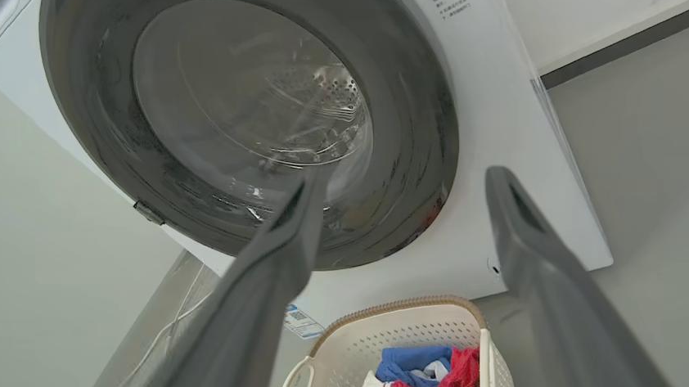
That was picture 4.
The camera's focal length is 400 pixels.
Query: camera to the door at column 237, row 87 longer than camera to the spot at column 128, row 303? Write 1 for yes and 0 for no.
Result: 0
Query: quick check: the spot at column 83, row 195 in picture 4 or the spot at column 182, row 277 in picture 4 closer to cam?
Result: the spot at column 83, row 195 in picture 4
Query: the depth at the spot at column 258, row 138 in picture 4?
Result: approximately 58.1 centimeters
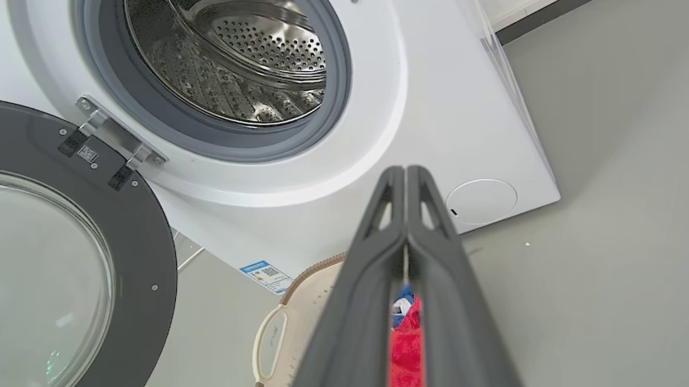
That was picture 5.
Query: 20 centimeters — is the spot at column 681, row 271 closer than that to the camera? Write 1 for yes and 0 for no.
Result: 0
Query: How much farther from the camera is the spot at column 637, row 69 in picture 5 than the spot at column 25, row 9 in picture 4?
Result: 21.2 centimeters
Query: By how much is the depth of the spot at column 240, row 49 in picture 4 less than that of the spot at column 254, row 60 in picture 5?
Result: 45.4 centimeters
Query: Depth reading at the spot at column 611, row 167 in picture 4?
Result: approximately 70.6 centimeters
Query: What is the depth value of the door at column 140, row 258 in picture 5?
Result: approximately 61.1 centimeters
